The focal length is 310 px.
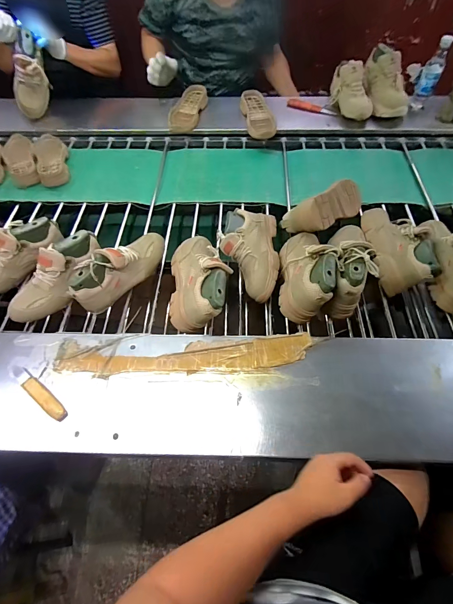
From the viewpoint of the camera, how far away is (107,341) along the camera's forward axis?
696 mm

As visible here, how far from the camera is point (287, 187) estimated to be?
3.385ft

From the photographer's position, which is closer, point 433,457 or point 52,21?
point 433,457

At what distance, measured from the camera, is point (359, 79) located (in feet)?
3.759

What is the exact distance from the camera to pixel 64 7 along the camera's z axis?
1.293 meters

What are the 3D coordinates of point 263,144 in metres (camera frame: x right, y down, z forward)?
(0.141, -0.595, 1.192)

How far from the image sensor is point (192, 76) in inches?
58.82

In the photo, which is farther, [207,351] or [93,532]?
[93,532]

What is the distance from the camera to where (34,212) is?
0.994m

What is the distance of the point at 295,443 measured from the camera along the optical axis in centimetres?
57.2

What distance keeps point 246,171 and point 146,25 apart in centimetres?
91.3

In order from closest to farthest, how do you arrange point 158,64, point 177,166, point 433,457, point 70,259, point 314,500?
1. point 314,500
2. point 433,457
3. point 70,259
4. point 177,166
5. point 158,64

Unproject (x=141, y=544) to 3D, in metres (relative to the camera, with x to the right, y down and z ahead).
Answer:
(-0.310, 0.881, 1.135)

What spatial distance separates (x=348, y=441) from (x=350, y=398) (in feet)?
0.258

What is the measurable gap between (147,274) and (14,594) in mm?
1014

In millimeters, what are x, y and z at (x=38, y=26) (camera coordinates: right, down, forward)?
(-742, -1091, 1250)

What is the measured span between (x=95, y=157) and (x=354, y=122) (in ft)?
3.260

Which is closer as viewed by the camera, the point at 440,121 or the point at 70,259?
the point at 70,259

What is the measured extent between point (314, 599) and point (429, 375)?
0.438 meters

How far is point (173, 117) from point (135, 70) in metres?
0.647

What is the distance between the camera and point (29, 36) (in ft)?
3.757

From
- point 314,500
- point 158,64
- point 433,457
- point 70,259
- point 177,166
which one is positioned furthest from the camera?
point 158,64

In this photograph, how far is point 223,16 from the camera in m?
1.315
